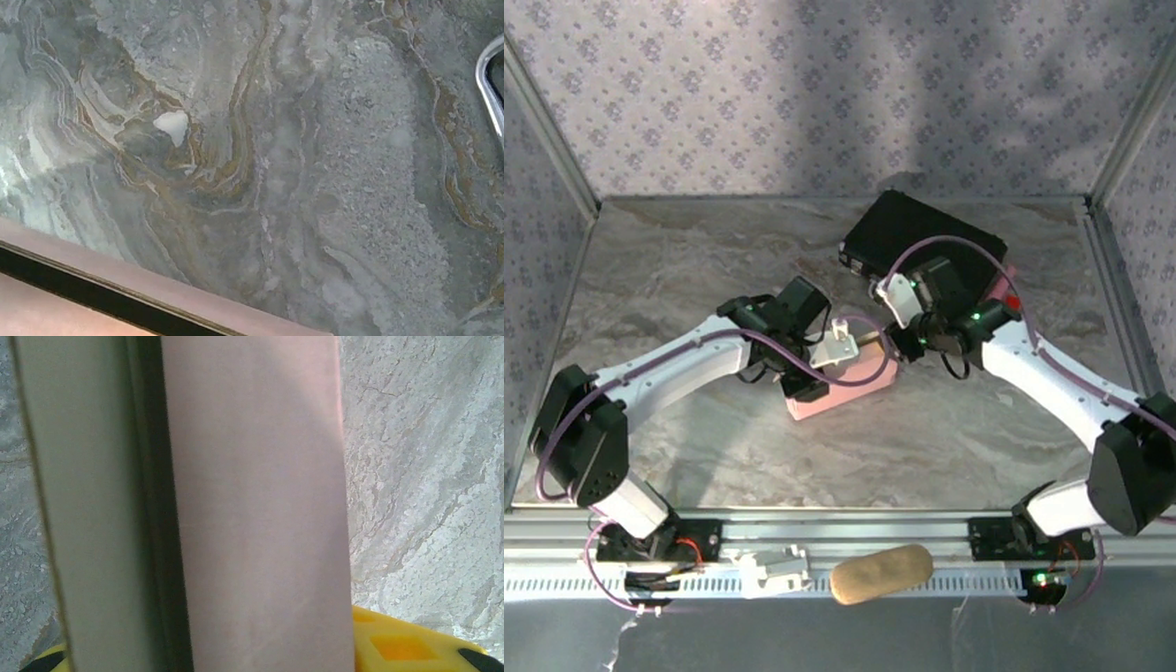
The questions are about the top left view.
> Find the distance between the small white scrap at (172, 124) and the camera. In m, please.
0.255 meters
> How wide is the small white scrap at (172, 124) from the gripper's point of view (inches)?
0.7 inches
